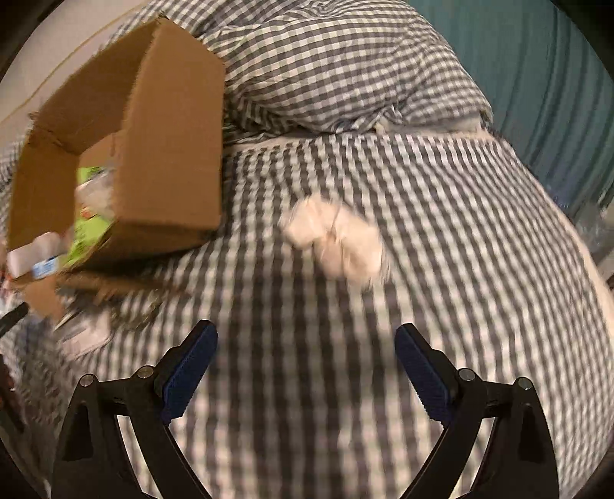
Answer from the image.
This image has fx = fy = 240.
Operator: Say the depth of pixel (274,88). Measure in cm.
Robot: The camera is 23.7 cm from pixel (274,88).
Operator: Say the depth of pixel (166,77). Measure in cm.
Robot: The camera is 12.1 cm from pixel (166,77).
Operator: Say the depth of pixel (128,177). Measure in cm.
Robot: The camera is 10.8 cm from pixel (128,177).
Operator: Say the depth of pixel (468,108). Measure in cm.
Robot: The camera is 24.8 cm from pixel (468,108).
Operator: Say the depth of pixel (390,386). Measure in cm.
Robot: The camera is 14.2 cm from pixel (390,386).
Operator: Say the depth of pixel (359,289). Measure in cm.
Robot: The camera is 18.5 cm from pixel (359,289).
